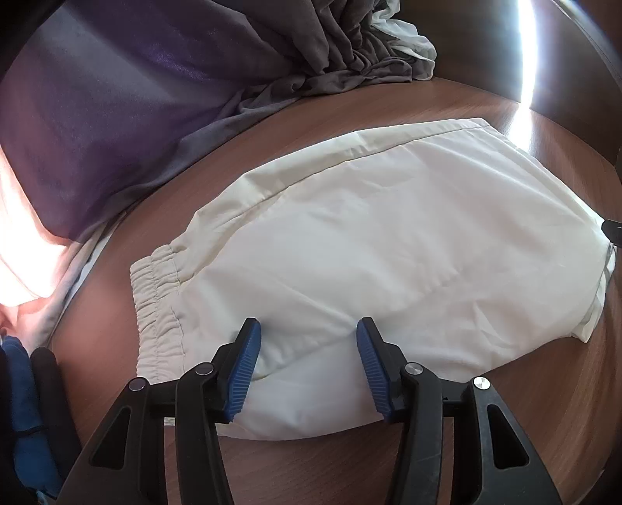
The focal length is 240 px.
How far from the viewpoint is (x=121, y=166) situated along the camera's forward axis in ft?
0.846

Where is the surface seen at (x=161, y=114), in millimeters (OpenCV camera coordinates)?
(-221, -221, 252)

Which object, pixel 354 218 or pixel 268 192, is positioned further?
pixel 268 192

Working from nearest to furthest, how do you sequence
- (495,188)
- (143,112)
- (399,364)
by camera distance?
(399,364), (495,188), (143,112)

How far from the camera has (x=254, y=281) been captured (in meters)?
0.132

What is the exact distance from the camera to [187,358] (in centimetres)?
11.5

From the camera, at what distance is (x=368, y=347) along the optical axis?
0.305ft

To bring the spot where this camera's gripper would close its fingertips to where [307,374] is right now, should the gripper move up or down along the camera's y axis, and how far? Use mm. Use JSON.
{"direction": "down", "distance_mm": 21}

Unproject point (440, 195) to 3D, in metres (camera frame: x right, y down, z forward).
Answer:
(0.093, -0.047, 0.146)

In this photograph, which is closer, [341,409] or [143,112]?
[341,409]

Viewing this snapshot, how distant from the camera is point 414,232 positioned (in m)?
0.135

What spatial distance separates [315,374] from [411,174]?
0.155 meters

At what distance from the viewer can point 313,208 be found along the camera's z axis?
165mm

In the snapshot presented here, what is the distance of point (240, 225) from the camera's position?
171mm

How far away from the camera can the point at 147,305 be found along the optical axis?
0.145 m

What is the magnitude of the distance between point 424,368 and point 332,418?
5.3cm

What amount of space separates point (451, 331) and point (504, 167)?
0.164 metres

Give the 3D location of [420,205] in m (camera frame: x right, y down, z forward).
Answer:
(0.075, -0.038, 0.145)

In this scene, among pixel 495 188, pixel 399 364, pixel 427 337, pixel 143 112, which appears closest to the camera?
pixel 399 364

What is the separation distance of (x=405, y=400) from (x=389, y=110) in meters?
0.348

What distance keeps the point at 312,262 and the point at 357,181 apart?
0.078m

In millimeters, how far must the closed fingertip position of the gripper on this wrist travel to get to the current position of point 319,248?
45

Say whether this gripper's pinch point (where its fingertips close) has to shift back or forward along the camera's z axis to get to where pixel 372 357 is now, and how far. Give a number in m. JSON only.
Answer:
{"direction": "back", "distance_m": 0.044}

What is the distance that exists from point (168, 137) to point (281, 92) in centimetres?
22.0

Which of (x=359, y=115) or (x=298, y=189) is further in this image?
(x=359, y=115)

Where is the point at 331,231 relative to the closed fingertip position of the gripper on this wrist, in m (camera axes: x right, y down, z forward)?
(0.014, -0.054, 0.019)

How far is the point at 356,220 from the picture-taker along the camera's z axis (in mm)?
150
